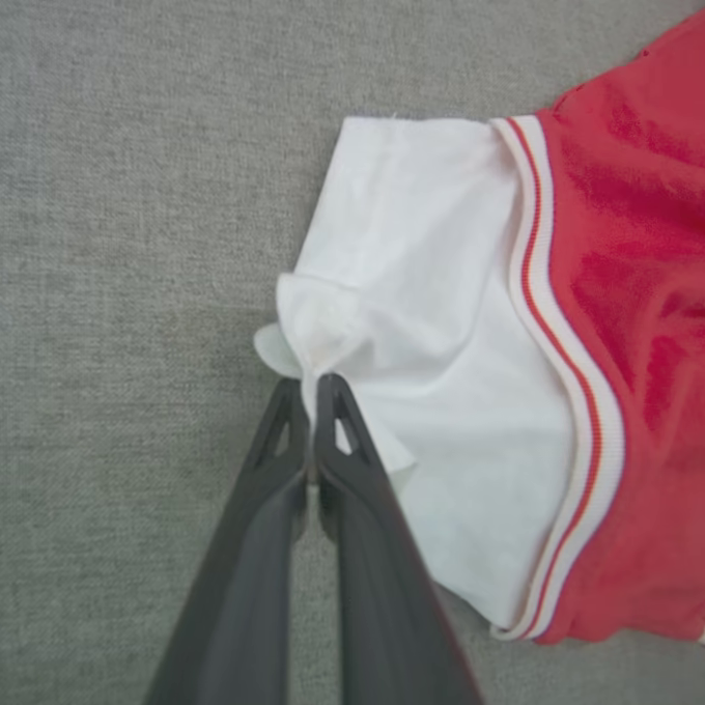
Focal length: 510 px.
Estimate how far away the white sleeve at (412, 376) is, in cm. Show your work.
Real span ≈ 14.2 cm
Endpoints: (354, 117), (463, 599)
Apparent span = √((463 - 354)² + (599 - 117)²) = 494 px
Depth = focal length · real span / apparent span = 510 · 14.2 / 494 = 14.7 cm
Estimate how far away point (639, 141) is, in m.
0.179
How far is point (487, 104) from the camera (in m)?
0.169
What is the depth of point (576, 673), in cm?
15.0
